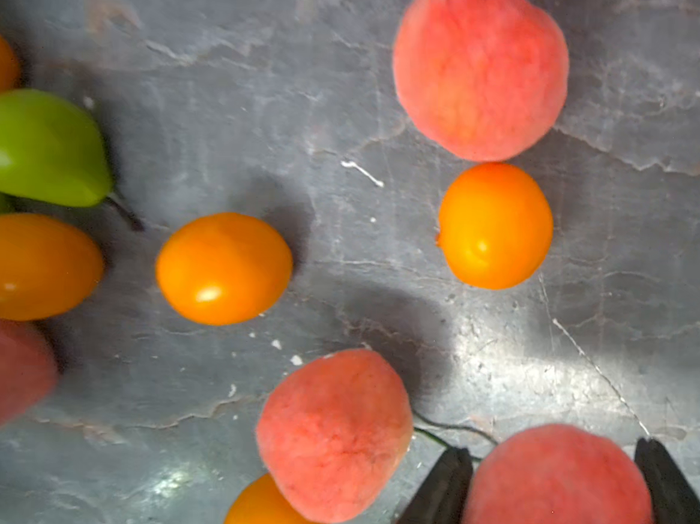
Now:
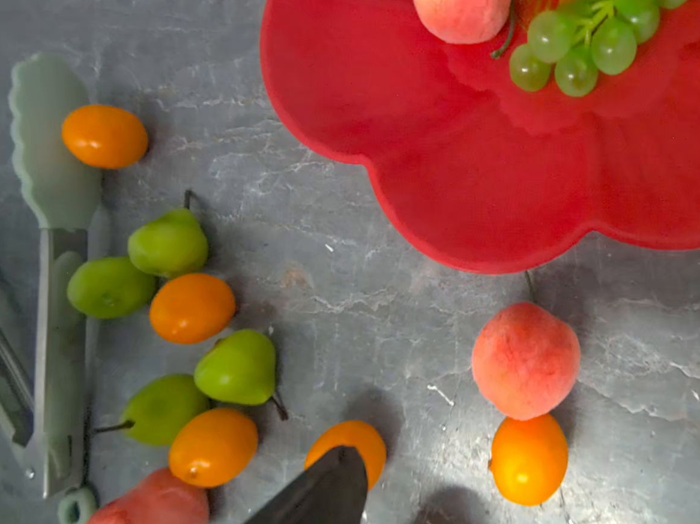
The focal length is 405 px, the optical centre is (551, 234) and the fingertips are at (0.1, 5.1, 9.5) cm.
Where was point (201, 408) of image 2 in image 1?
out of view
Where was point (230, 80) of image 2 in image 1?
out of view
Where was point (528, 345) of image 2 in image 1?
[485, 11]
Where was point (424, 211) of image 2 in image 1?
out of view
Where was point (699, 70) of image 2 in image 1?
out of view
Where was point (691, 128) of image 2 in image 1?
out of view
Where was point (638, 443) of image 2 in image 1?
[647, 211]
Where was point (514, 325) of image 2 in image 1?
out of view
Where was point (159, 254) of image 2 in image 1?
out of view
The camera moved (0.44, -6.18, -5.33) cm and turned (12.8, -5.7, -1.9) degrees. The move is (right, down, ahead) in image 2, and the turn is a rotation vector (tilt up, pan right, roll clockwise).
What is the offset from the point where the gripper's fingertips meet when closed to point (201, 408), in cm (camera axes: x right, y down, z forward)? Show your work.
Match in image 1: out of view, so can't triangulate
Estimated depth ≈ 20.9 cm
Right of the camera ≈ -18.1 cm
Down from the camera ≈ 8.4 cm
Offset = (right, down, depth) − fingertips = (-18.1, 8.4, 20.9) − (0.1, 5.1, 9.5) = (-18.2, 3.3, 11.4) cm
Is that point where the fingertips would close? no
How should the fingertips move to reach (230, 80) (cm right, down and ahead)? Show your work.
Match in image 1: out of view, so can't triangulate
Estimated depth ≈ 23.0 cm
Right of the camera ≈ -18.3 cm
Down from the camera ≈ -8.2 cm
Offset = (right, down, depth) − fingertips = (-18.3, -8.2, 23.0) − (0.1, 5.1, 9.5) = (-18.4, -13.3, 13.5) cm
Is that point where the fingertips would close? no
